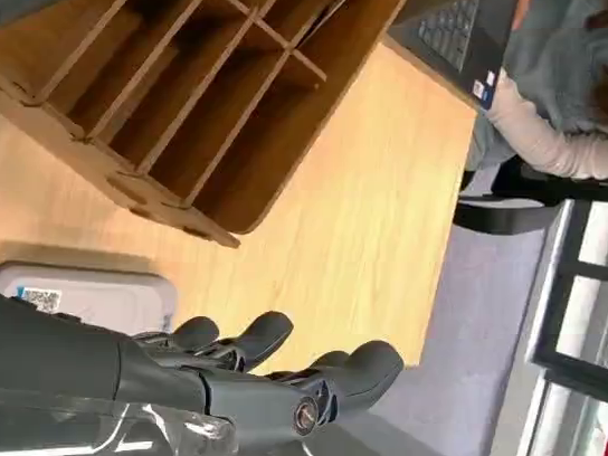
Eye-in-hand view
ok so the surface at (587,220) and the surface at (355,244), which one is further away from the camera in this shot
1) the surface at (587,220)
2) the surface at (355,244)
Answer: 1) the surface at (587,220)
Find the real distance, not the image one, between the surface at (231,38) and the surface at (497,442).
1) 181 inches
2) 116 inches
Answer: 2) 116 inches
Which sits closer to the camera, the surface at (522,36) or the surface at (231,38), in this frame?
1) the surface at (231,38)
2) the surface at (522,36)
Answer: 1) the surface at (231,38)
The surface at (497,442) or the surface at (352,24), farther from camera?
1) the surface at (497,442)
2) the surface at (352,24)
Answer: 1) the surface at (497,442)
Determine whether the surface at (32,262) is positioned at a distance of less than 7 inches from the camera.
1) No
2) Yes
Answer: 1) No
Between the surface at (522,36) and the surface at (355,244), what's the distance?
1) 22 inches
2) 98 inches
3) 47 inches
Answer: 1) 22 inches
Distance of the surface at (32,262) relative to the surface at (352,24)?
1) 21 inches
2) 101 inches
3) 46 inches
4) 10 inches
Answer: 4) 10 inches
